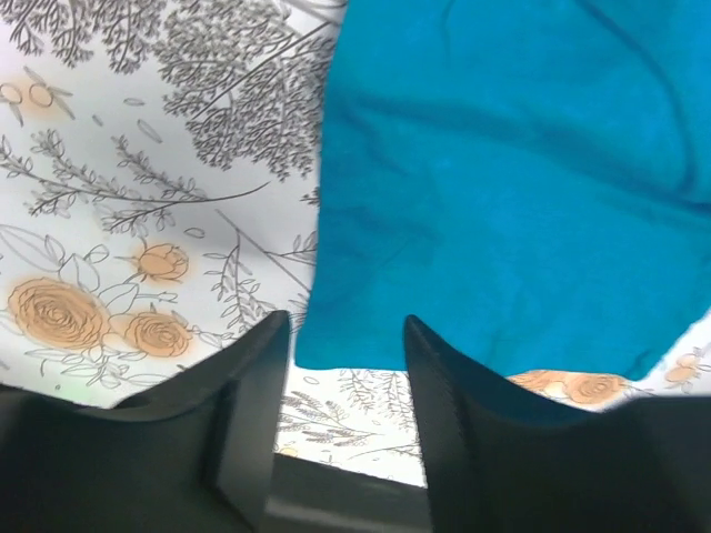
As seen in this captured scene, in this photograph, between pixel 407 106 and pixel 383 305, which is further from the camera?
pixel 383 305

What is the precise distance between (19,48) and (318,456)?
22.4 cm

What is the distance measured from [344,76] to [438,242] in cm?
7.2

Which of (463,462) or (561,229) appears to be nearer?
(463,462)

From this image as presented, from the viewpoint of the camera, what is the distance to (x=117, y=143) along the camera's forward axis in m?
0.144

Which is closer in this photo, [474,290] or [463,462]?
[463,462]

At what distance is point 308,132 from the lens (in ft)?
0.475

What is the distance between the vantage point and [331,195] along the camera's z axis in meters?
0.156

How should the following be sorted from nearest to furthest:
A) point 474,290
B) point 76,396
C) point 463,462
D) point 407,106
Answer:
point 463,462 → point 407,106 → point 474,290 → point 76,396

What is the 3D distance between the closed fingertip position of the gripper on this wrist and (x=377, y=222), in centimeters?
4.1

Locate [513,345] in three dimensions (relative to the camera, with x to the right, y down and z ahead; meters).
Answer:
(0.077, 0.035, 0.200)

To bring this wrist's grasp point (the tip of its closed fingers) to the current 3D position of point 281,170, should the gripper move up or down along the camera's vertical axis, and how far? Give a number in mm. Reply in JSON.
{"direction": "up", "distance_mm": 53}

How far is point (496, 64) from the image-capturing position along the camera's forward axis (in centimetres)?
12.8

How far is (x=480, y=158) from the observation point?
0.151 metres

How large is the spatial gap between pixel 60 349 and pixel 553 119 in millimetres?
217

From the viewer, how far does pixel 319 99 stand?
13.9 cm

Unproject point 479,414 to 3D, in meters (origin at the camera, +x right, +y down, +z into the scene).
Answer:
(0.020, 0.022, 0.065)

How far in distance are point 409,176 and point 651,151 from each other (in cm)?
7.3

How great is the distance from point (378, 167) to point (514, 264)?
0.071 metres

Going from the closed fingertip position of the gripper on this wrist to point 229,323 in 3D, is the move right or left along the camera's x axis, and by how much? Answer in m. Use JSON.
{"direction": "left", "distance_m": 0.050}

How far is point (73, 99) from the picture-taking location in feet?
0.446

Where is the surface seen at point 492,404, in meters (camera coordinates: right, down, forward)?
(0.024, 0.022, 0.073)

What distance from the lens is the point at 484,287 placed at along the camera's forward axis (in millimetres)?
182

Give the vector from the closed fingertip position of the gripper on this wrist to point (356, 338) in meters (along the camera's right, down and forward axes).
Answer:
(0.006, 0.012, 0.046)

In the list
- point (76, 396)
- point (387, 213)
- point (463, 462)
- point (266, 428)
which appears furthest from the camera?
point (76, 396)

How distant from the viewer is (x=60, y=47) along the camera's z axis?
0.128 metres
